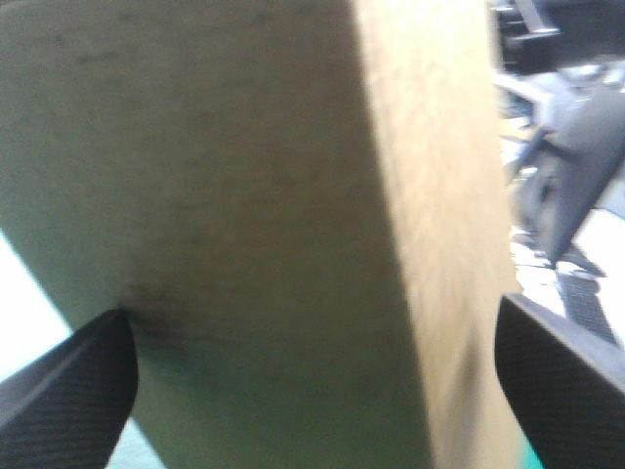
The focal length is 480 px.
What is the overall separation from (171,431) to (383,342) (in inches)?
3.29

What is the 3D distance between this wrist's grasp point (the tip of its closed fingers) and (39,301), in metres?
0.439

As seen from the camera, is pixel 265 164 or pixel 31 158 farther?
pixel 31 158

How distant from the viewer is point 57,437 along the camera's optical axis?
8.6 centimetres

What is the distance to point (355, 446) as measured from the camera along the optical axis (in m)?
0.109

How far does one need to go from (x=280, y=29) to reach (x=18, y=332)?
46.3 cm

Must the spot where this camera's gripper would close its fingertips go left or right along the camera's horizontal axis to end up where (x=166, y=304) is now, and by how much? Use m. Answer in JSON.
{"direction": "left", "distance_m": 0.034}

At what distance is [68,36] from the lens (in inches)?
3.30

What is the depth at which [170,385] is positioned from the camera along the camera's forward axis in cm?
12.8

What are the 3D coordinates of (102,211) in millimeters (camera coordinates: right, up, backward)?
(-44, 0, -103)

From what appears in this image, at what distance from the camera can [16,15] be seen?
3.40 inches

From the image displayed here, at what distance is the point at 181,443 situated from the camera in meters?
0.143

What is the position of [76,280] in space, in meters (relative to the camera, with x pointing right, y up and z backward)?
(-0.057, -0.017, -0.120)

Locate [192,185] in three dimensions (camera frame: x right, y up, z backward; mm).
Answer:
(-21, 5, -89)

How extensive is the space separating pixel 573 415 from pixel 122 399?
0.093 metres

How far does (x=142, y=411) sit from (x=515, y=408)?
3.99 inches

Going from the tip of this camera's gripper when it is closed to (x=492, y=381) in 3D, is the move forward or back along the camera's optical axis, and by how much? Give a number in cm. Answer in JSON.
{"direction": "forward", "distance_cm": 2.5}

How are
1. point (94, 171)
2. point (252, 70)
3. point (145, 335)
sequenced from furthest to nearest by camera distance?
point (145, 335), point (94, 171), point (252, 70)

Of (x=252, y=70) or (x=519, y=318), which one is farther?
(x=519, y=318)

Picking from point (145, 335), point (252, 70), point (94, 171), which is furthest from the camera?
point (145, 335)

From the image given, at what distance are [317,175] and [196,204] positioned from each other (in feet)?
0.086

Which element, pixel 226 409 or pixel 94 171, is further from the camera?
pixel 226 409

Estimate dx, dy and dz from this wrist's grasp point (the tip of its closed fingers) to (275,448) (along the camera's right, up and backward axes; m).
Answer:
(-0.010, -0.029, -0.003)

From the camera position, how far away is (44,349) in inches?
16.89

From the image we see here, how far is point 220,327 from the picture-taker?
0.351 feet

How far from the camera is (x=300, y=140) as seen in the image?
0.252 ft

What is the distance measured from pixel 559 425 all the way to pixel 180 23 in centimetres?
10.0
